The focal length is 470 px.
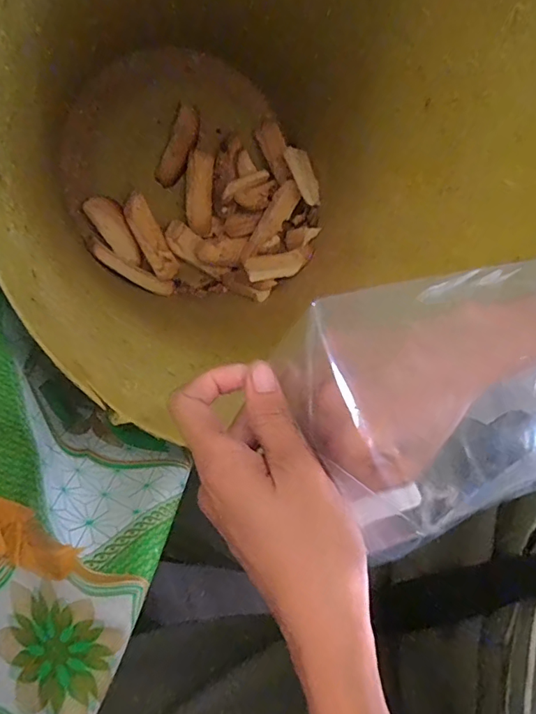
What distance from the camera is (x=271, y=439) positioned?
213 mm

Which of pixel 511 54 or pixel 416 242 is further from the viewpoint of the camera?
pixel 416 242

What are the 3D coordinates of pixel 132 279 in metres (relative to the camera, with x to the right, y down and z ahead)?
(-0.210, -0.119, 0.735)

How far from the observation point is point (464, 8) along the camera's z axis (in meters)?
0.402

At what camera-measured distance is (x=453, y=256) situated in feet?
1.649

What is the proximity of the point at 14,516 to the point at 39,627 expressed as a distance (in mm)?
45

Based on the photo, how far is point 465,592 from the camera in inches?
12.55

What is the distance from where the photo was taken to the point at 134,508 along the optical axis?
0.909 feet

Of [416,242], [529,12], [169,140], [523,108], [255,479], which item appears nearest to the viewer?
[255,479]

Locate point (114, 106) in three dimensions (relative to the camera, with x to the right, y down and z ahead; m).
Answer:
(-0.219, -0.359, 0.680)

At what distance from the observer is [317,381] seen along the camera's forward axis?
8.76 inches

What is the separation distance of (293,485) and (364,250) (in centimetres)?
48.5

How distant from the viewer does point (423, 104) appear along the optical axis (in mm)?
508

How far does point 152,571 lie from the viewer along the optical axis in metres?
0.245

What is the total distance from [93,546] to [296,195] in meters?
0.626

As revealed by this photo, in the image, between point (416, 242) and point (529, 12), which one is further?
point (416, 242)

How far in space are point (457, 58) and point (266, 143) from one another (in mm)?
360

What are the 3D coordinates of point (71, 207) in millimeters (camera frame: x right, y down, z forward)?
(-287, -218, 693)

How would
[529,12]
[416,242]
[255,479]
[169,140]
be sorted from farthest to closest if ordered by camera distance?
1. [169,140]
2. [416,242]
3. [529,12]
4. [255,479]

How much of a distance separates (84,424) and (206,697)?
0.635 feet

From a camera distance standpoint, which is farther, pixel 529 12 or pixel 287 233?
pixel 287 233

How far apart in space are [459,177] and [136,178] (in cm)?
47.6

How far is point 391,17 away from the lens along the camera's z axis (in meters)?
0.454
